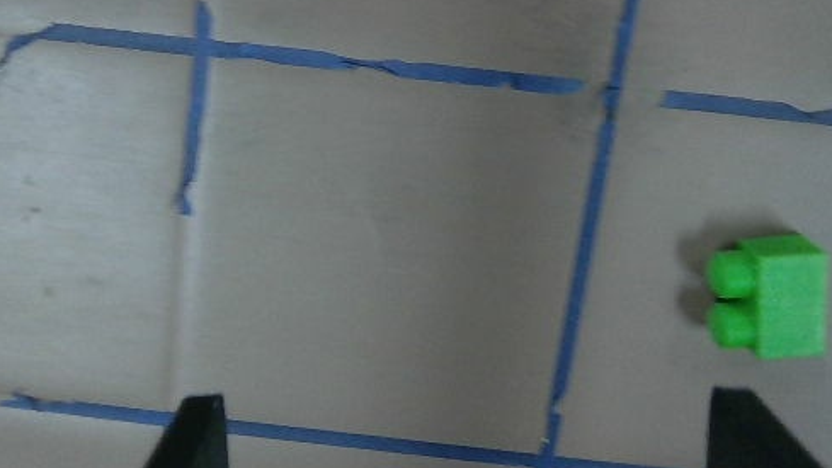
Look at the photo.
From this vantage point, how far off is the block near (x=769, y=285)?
~44.1 cm
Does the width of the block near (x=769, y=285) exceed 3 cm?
yes
